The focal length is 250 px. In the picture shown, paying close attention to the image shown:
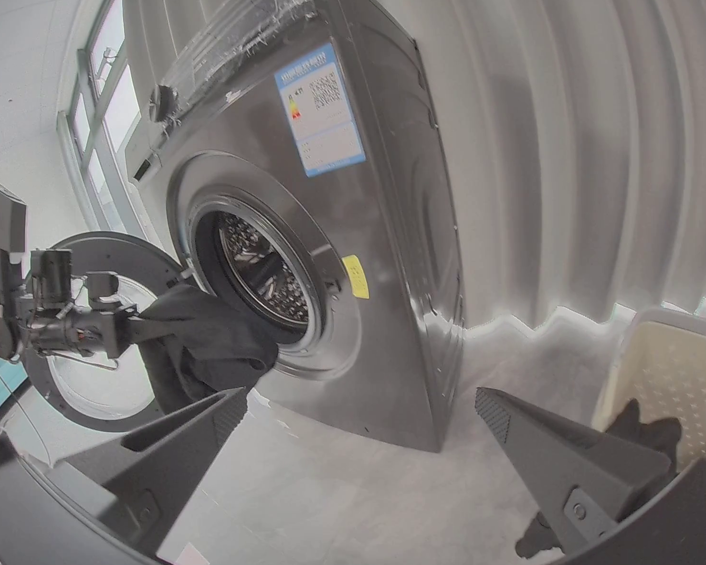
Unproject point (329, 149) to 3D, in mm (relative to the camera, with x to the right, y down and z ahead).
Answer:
(-22, -121, 208)

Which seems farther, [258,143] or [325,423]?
[325,423]

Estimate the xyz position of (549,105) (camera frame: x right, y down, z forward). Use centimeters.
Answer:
(42.1, -37.5, 36.0)

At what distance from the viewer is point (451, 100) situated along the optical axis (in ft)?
1.45

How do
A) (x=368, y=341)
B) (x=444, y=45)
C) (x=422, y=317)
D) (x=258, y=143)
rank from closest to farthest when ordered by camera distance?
(x=258, y=143), (x=422, y=317), (x=368, y=341), (x=444, y=45)

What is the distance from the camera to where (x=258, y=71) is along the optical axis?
0.613 feet

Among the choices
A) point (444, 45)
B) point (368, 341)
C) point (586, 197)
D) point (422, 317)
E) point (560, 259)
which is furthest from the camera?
point (560, 259)

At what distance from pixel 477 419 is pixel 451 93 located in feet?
2.48

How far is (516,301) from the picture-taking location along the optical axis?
0.68m

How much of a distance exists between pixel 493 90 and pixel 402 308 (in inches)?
22.06

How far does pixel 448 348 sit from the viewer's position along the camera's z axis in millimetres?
457

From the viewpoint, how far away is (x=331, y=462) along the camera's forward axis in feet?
1.76

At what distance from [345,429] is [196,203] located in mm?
596

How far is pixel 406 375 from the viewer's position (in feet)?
1.12

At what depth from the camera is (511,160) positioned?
0.49m

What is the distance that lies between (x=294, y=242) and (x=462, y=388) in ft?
1.87

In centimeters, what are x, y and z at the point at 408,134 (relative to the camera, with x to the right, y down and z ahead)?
(7.0, -18.7, 27.7)

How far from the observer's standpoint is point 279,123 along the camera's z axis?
21.3cm

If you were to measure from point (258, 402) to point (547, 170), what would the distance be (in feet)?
3.45

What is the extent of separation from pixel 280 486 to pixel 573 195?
1033mm

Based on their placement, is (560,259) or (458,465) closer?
(458,465)

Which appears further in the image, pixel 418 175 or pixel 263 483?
pixel 263 483

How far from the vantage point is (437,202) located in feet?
1.30
